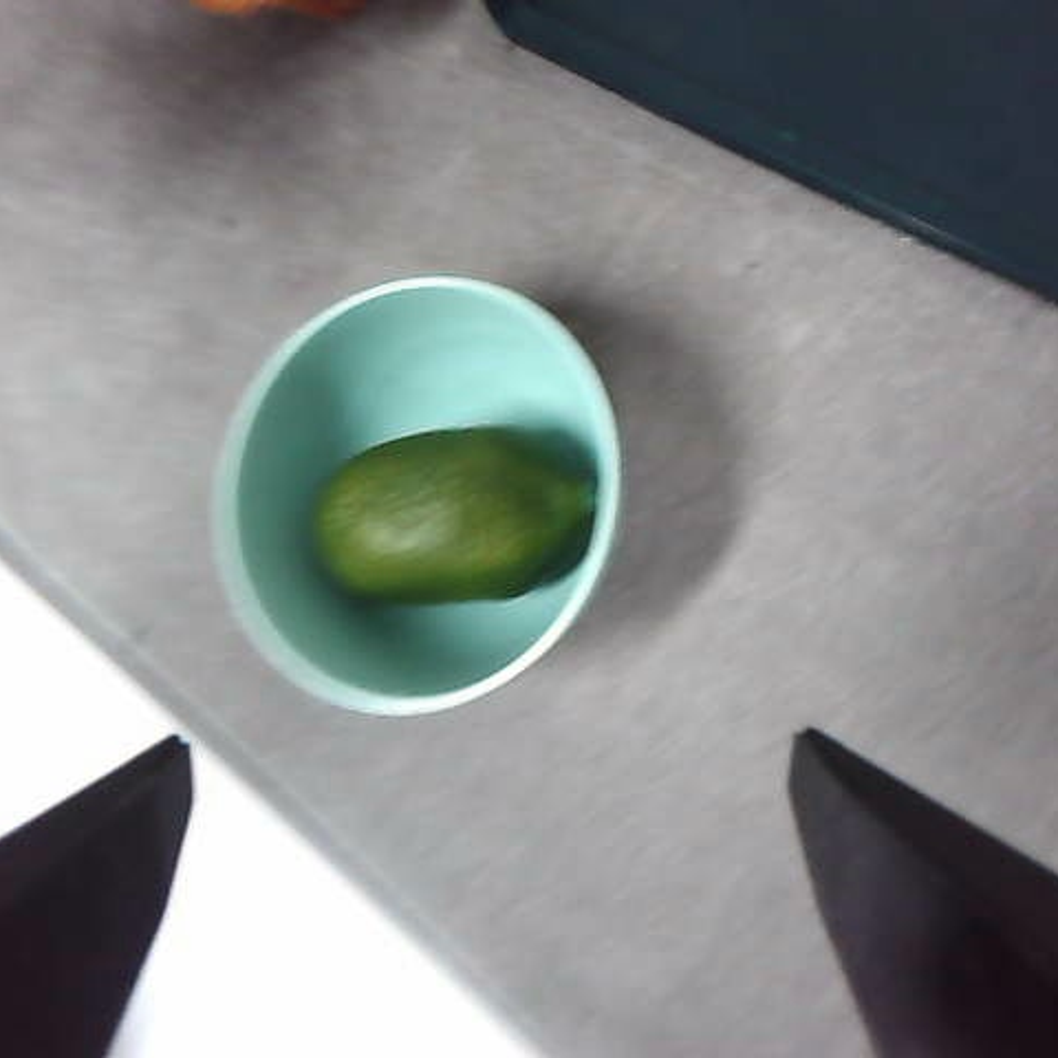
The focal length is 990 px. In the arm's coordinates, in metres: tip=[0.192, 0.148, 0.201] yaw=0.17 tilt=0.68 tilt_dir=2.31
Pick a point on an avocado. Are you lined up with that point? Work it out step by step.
Avocado: pixel (448, 512)
Where the gripper would land if lowered vertically: (739, 740)
Error right in the picture: about -0.070 m
Error up in the picture: about 0.062 m
Picture right, in the arm's axes = (cos(yaw), sin(yaw)) = (cos(0.17), sin(0.17)) = (0.986, 0.169)
Picture up, in the arm's axes = (-sin(yaw), cos(yaw)) = (-0.169, 0.986)
Move = error right * picture right + error up * picture up = -0.070 * (0.986, 0.169) + 0.062 * (-0.169, 0.986) = (-0.079, 0.049) m
New position = tip + move = (0.192, 0.148) + (-0.079, 0.049) = (0.113, 0.197) m
Length of the move = sqrt((-0.079)^2 + 0.049^2) = 0.093 m
Lined up (within 0.02 m)? 0.093 >= 0.02, so no
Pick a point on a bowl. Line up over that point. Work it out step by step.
Bowl: pixel (408, 340)
Where the gripper would land if lowered vertically: (739, 740)
Error right in the picture: about -0.088 m
Error up in the picture: about 0.119 m
Picture right, in the arm's axes = (cos(yaw), sin(yaw)) = (cos(0.17), sin(0.17)) = (0.986, 0.169)
Picture up, in the arm's axes = (-sin(yaw), cos(yaw)) = (-0.169, 0.986)
Move = error right * picture right + error up * picture up = -0.088 * (0.986, 0.169) + 0.119 * (-0.169, 0.986) = (-0.107, 0.102) m
New position = tip + move = (0.192, 0.148) + (-0.107, 0.102) = (0.085, 0.250) m
Length of the move = sqrt((-0.107)^2 + 0.102^2) = 0.148 m
Lined up before the move (within 0.02 m)? 0.148 >= 0.02, so no
